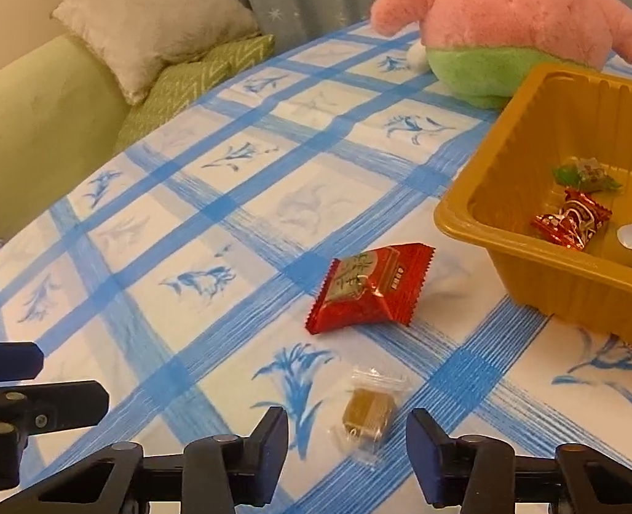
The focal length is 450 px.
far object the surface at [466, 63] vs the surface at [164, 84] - the surface at [164, 84]
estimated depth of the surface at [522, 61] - 311 millimeters
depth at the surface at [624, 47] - 315 millimeters
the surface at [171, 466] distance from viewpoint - 82 millimeters
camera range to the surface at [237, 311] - 280 millimeters
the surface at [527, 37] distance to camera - 296 millimeters
